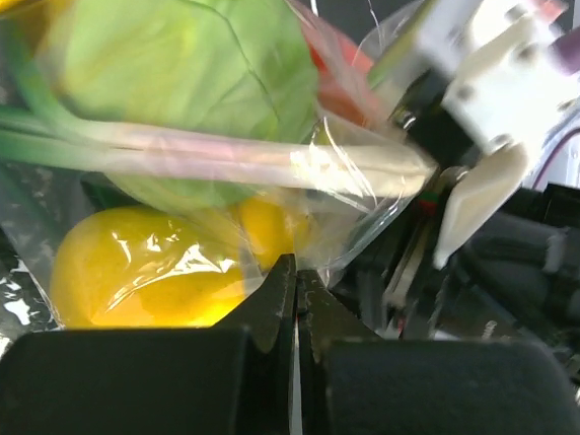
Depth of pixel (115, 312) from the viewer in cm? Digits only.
14.8
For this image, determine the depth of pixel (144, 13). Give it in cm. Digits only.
13.4
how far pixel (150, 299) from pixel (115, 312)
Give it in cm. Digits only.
1.3
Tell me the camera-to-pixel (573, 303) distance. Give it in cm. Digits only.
13.1
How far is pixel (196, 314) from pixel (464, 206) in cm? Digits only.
10.6
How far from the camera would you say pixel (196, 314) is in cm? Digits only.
15.6
